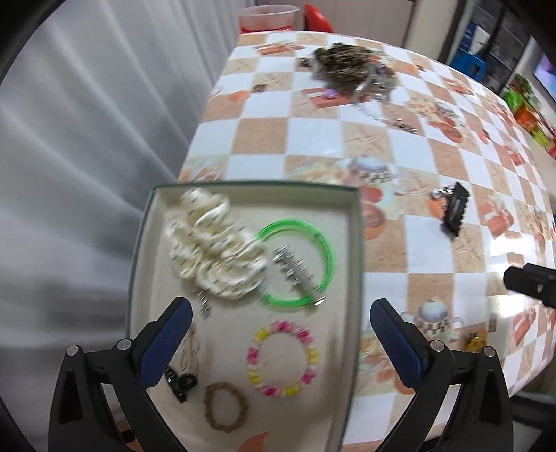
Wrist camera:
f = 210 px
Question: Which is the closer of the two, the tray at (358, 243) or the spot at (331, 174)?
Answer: The tray at (358, 243)

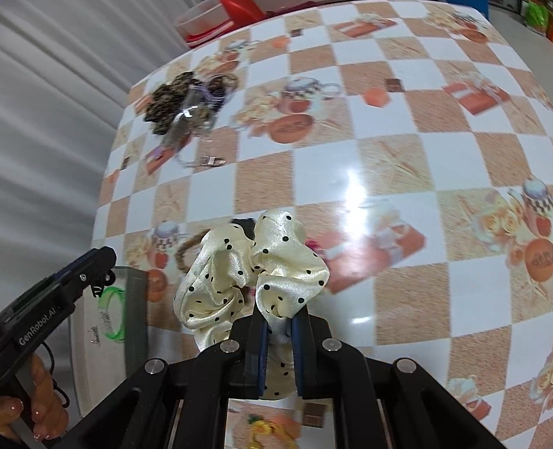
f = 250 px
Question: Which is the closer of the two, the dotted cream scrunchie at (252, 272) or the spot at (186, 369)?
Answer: The spot at (186, 369)

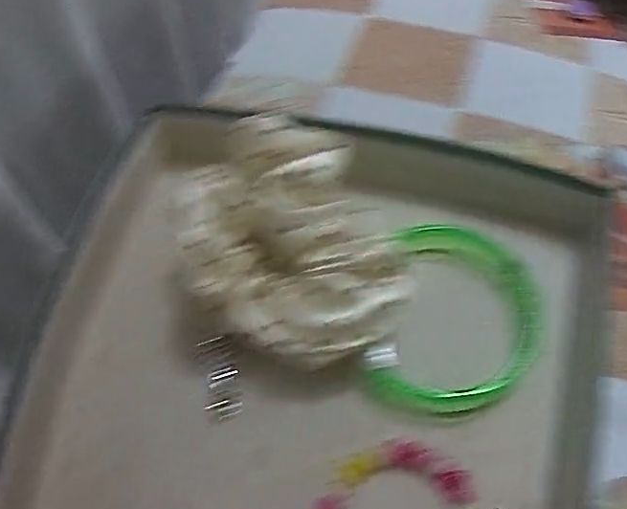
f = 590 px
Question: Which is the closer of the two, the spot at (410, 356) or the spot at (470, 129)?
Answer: The spot at (410, 356)

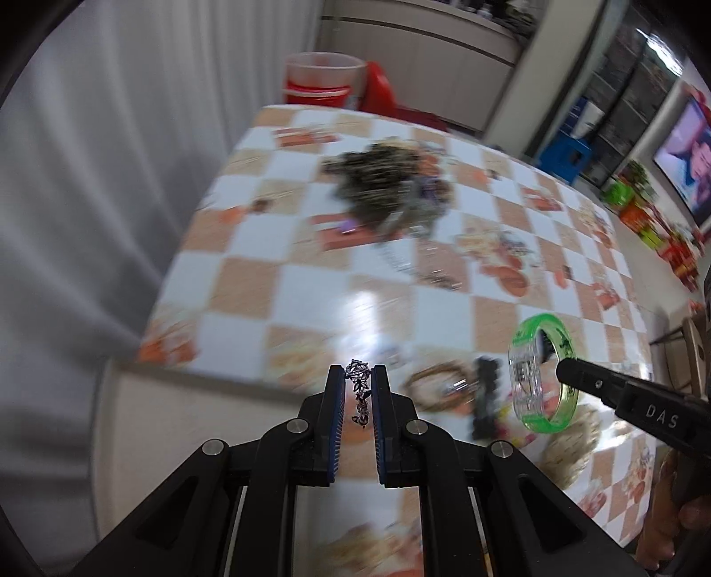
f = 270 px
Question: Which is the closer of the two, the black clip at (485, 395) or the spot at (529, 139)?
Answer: The black clip at (485, 395)

